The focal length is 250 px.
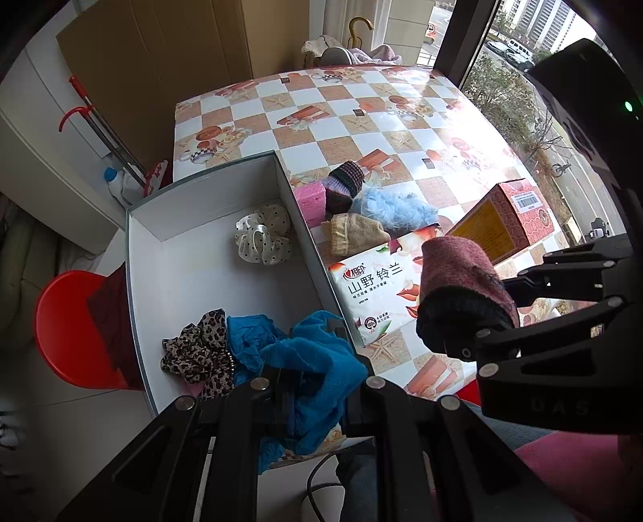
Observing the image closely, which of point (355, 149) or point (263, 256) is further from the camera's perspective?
point (355, 149)

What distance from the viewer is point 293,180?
36.8 centimetres

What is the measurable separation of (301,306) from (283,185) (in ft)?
0.498

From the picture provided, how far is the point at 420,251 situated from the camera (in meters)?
0.266

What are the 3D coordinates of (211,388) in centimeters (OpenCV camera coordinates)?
(-10.8, 11.9, 22.1)

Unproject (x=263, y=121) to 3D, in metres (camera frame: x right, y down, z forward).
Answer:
(-0.103, -0.300, 0.411)

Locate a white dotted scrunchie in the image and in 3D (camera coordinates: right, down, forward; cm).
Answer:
(263,237), at (-5.7, -4.1, 26.9)

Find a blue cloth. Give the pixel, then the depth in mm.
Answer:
(321, 353), 70 mm

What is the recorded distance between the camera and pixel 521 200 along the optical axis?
197mm

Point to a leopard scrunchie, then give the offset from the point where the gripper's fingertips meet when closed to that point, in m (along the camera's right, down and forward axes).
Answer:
[200, 349], offset (-0.123, 0.046, 0.106)

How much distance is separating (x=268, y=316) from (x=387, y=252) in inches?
6.40

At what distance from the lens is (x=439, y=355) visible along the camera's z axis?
0.944 feet

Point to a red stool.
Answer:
(60,321)

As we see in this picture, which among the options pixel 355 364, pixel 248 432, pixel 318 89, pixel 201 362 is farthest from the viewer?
pixel 318 89

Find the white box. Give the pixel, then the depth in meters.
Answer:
(173, 257), 0.322 meters

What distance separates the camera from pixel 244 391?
0.232 feet

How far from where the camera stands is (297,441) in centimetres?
7.2

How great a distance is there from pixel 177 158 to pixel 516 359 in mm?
522

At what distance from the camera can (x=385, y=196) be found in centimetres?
29.4

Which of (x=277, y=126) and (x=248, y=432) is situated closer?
(x=248, y=432)

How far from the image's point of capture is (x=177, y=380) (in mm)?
242

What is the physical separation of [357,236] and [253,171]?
152 mm
